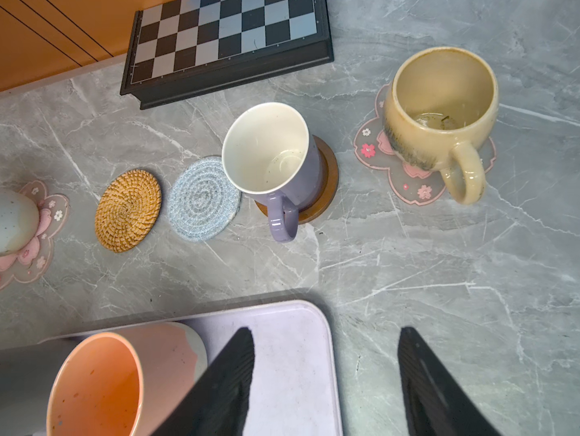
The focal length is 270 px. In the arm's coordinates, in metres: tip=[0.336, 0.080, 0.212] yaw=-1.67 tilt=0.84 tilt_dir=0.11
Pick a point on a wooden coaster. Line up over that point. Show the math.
Wooden coaster: at (314, 210)
Going straight down, the gripper lands at: (367, 307)
Error right in the image ≈ -0.054 m
Error up in the image ≈ 0.096 m
Image right, in the arm's axes = (cos(yaw), sin(yaw)) = (cos(-1.67), sin(-1.67)) = (-0.099, -0.995)
Image up, in the arm's axes = (-sin(yaw), cos(yaw)) = (0.995, -0.099)
Move = error right × image right + error up × image up = -0.054 × (-0.099, -0.995) + 0.096 × (0.995, -0.099) = (0.101, 0.044) m
New position = tip + move = (0.336, 0.080) + (0.101, 0.044) = (0.437, 0.124) m
Distance to move = √(0.101² + 0.044²) = 0.110 m
Lined up already (within 0.02 m)? 0.110 ≥ 0.02, so no
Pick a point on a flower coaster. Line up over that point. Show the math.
Flower coaster: at (416, 185)
Going straight down, the gripper lands at: (367, 307)
Error right in the image ≈ 0.062 m
Error up in the image ≈ 0.118 m
Image right, in the arm's axes = (cos(yaw), sin(yaw)) = (cos(-1.67), sin(-1.67)) = (-0.099, -0.995)
Image up, in the arm's axes = (-sin(yaw), cos(yaw)) = (0.995, -0.099)
Move = error right × image right + error up × image up = 0.062 × (-0.099, -0.995) + 0.118 × (0.995, -0.099) = (0.111, -0.073) m
New position = tip + move = (0.336, 0.080) + (0.111, -0.073) = (0.447, 0.007) m
Distance to move = √(0.111² + (-0.073)²) = 0.133 m
Lined up already (within 0.02 m)? 0.133 ≥ 0.02, so no
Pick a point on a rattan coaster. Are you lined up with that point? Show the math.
Rattan coaster: at (130, 201)
Going straight down, the gripper lands at: (367, 307)
Error right in the image ≈ -0.317 m
Error up in the image ≈ 0.126 m
Image right, in the arm's axes = (cos(yaw), sin(yaw)) = (cos(-1.67), sin(-1.67)) = (-0.099, -0.995)
Image up, in the arm's axes = (-sin(yaw), cos(yaw)) = (0.995, -0.099)
Move = error right × image right + error up × image up = -0.317 × (-0.099, -0.995) + 0.126 × (0.995, -0.099) = (0.157, 0.303) m
New position = tip + move = (0.336, 0.080) + (0.157, 0.303) = (0.493, 0.383) m
Distance to move = √(0.157² + 0.303²) = 0.341 m
Lined up (within 0.02 m)? 0.341 ≥ 0.02, so no
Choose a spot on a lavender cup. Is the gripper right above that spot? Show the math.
Lavender cup: at (271, 159)
Going straight down, the gripper lands at: (367, 307)
Error right in the image ≈ -0.105 m
Error up in the image ≈ 0.155 m
Image right, in the arm's axes = (cos(yaw), sin(yaw)) = (cos(-1.67), sin(-1.67)) = (-0.099, -0.995)
Image up, in the arm's axes = (-sin(yaw), cos(yaw)) = (0.995, -0.099)
Move = error right × image right + error up × image up = -0.105 × (-0.099, -0.995) + 0.155 × (0.995, -0.099) = (0.165, 0.089) m
New position = tip + move = (0.336, 0.080) + (0.165, 0.089) = (0.501, 0.169) m
Distance to move = √(0.165² + 0.089²) = 0.187 m
Lined up (within 0.02 m)? 0.187 ≥ 0.02, so no
